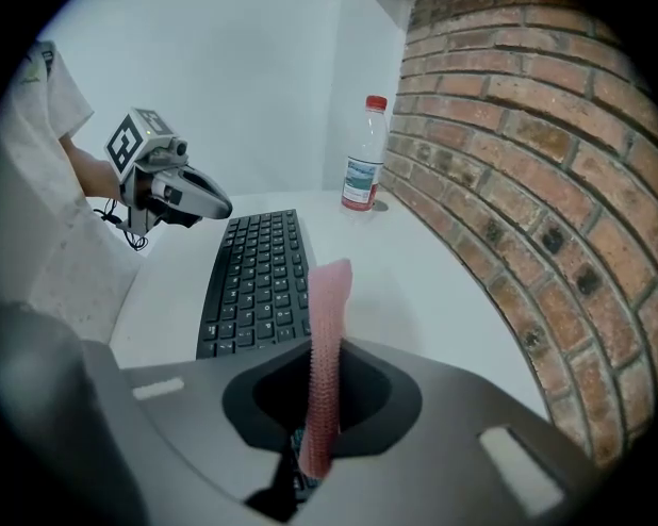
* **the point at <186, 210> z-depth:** 15.2 centimeters
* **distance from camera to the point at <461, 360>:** 14.9 centimeters
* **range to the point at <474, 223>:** 23.6 centimeters
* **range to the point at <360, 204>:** 28.4 centimeters
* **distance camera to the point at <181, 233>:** 26.0 centimeters
